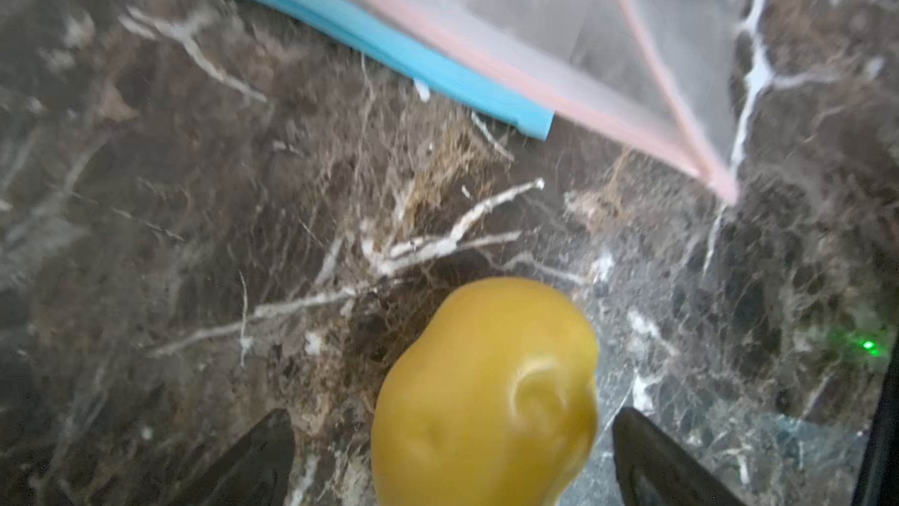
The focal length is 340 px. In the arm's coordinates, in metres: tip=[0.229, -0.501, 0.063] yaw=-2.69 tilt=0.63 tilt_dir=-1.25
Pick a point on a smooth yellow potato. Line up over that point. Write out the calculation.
Smooth yellow potato: at (486, 413)
Spot straight below the gripper: (454, 424)
Offset right in the image: about 0.008 m
Offset up in the image: about 0.003 m
Image right, in the arm's axes = (cos(yaw), sin(yaw)) = (cos(-2.69), sin(-2.69)) = (-0.900, -0.436)
Image up, in the arm's axes = (-sin(yaw), cos(yaw)) = (0.436, -0.900)
Move = offset right * image right + offset up * image up = 0.008 * (-0.900, -0.436) + 0.003 * (0.436, -0.900) = (-0.006, -0.006) m
New position = tip + move = (0.229, -0.501) + (-0.006, -0.006) = (0.223, -0.507) m
Distance to move = sqrt((-0.006)^2 + (-0.006)^2) = 0.008 m
Lined up before moving (within 0.02 m)? 0.008 < 0.02, so yes
